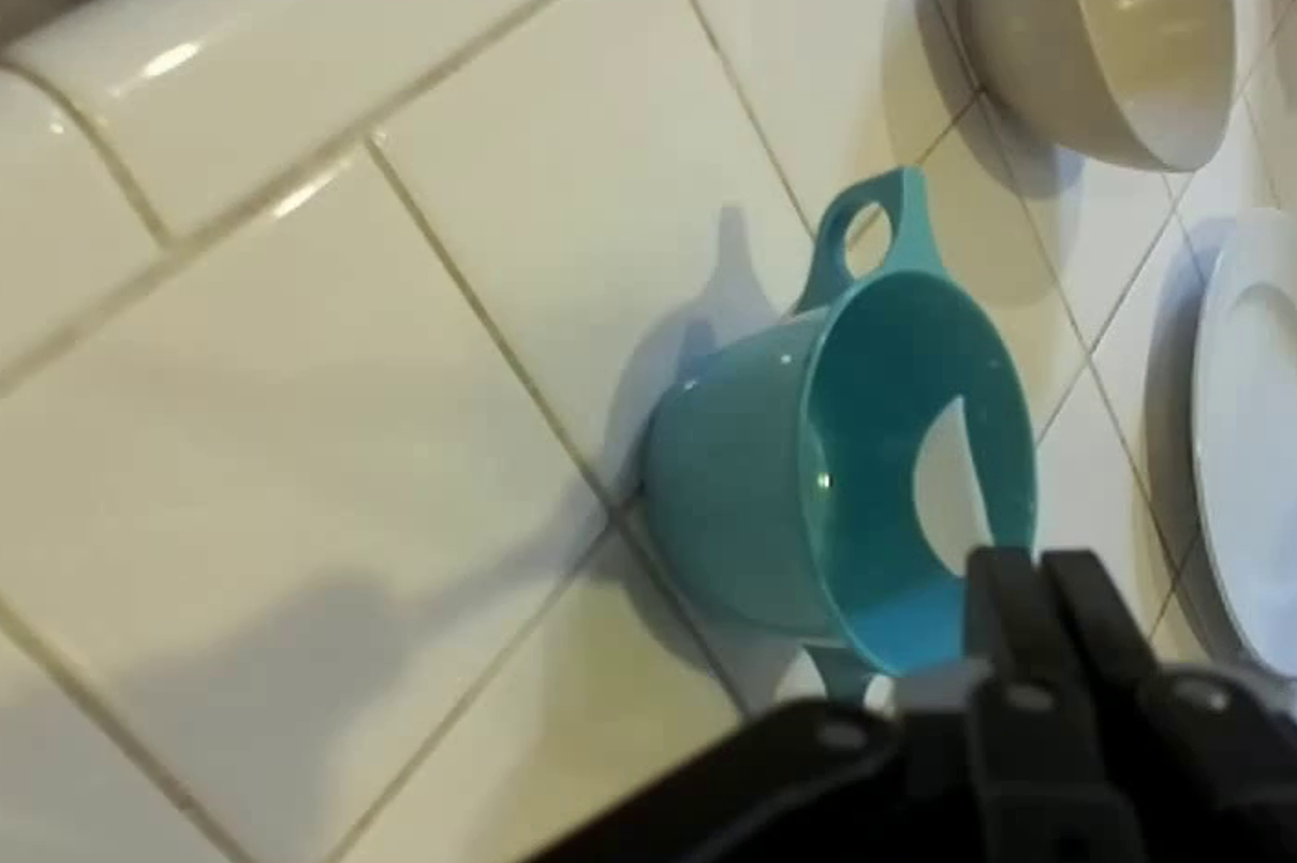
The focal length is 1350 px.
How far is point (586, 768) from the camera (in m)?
0.307
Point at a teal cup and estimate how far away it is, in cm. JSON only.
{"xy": [800, 415], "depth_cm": 27.6}
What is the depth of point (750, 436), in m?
0.290
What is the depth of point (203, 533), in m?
0.240
